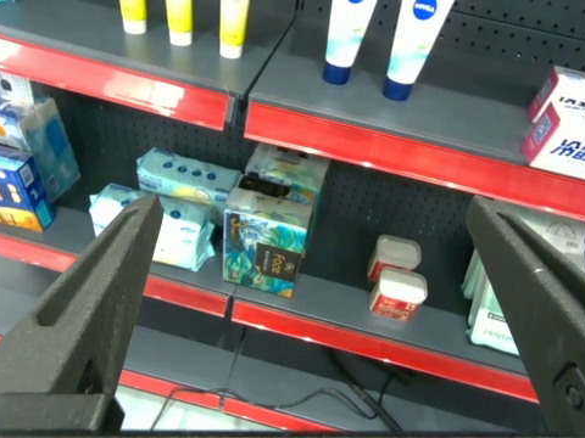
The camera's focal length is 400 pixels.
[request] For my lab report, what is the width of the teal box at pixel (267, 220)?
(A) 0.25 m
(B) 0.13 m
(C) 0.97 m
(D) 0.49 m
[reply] (B) 0.13 m
